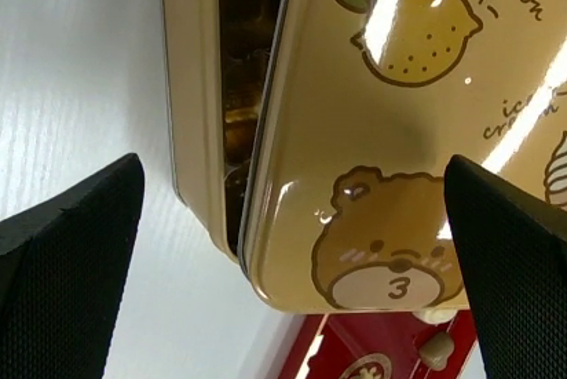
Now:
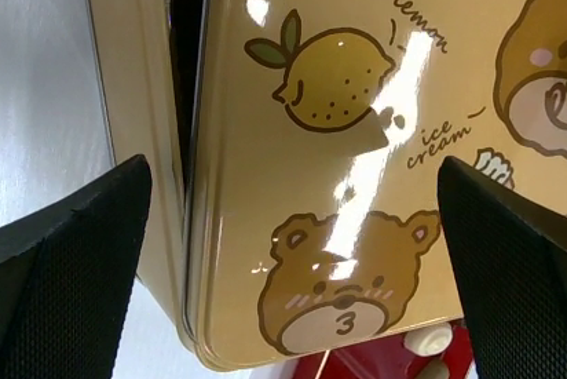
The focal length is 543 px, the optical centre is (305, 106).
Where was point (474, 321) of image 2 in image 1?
on the gripper
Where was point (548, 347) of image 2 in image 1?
on the gripper
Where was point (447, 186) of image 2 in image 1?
on the gripper
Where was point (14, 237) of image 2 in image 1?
on the gripper
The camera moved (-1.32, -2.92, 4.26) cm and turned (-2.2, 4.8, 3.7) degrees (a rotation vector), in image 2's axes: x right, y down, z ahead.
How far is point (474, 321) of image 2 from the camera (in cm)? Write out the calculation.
In image 1: it moves with the camera, so can't triangulate
Estimated depth ≈ 12.1 cm
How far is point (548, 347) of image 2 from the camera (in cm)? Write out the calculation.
In image 1: it moves with the camera, so can't triangulate
Estimated depth ≈ 8.6 cm
